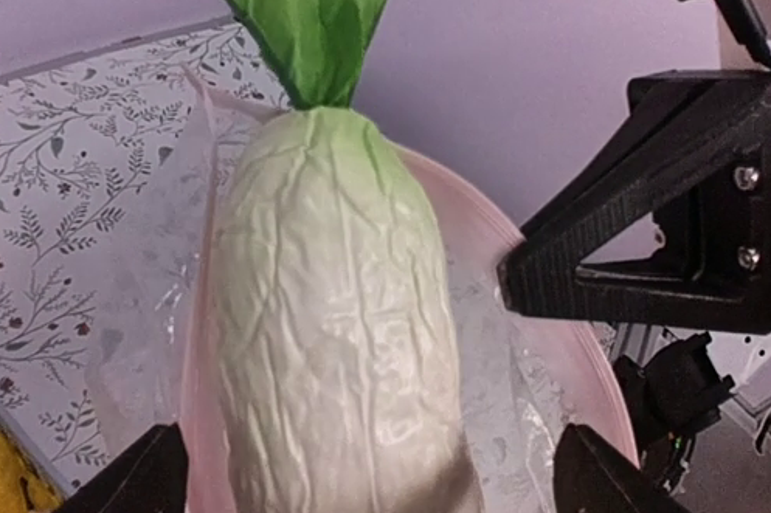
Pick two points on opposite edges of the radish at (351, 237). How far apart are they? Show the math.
True size ≈ 4.4 cm
Endpoints: (214, 253), (437, 228)
Size in pixels = √((437 - 214)² + (253 - 228)²) = 224 px
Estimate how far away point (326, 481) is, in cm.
8.2
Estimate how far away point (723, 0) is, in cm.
11.4
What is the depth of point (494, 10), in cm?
61.5
